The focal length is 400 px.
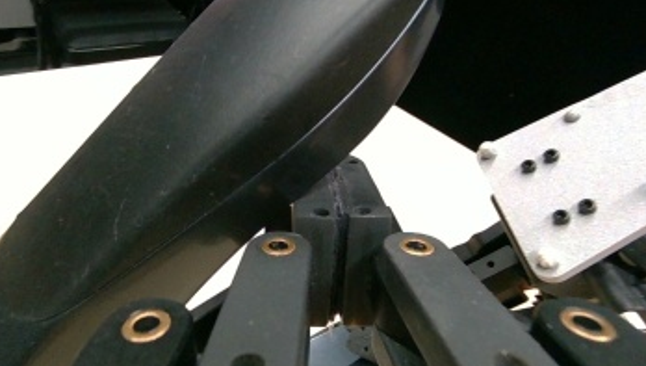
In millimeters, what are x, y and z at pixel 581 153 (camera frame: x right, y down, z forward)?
(78, -9, 127)

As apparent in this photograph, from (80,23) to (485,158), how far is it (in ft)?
3.860

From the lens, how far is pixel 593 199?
0.382 ft

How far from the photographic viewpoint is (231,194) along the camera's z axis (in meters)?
0.078

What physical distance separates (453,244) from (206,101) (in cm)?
29.0

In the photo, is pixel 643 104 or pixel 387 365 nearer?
pixel 387 365

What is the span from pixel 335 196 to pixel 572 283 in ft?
0.293

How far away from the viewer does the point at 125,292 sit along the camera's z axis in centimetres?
7.7

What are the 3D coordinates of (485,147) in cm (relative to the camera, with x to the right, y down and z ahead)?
(5.6, -1.2, 14.3)

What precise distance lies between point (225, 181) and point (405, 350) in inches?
1.81

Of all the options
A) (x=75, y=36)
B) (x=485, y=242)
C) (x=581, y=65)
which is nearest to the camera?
(x=485, y=242)

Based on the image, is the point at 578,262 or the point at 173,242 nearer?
the point at 173,242

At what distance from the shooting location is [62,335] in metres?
0.074

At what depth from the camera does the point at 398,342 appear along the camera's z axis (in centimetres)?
7.6

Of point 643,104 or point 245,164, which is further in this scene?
point 643,104

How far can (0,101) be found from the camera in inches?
13.80

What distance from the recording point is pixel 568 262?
0.368ft

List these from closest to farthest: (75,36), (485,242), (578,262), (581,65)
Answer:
(578,262) → (485,242) → (581,65) → (75,36)

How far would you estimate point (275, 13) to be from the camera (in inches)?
3.26

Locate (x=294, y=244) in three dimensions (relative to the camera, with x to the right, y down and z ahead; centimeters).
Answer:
(-0.6, 1.2, 7.7)

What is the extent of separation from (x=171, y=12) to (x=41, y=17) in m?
0.354

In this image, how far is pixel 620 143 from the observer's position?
12.2cm

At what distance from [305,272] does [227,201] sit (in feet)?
0.071
